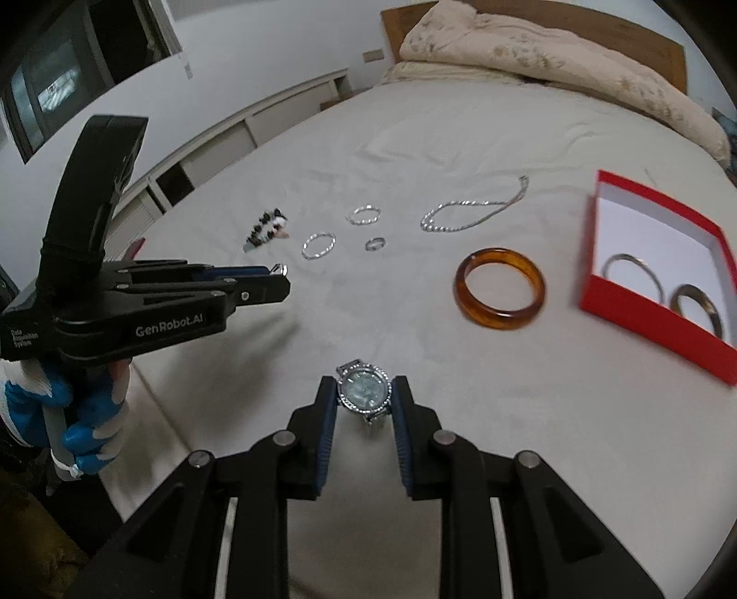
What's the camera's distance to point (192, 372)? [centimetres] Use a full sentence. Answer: Seen from the camera, point (192, 372) lies at a depth of 23.2 centimetres.
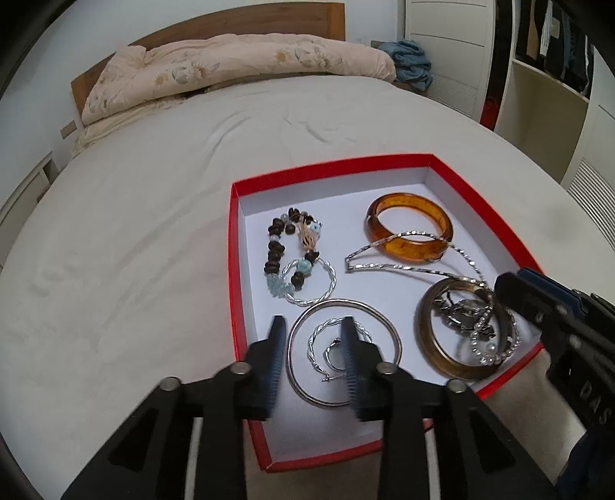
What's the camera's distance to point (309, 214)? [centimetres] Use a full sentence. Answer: Seen from the camera, point (309, 214) lies at a depth of 20.2 centimetres.
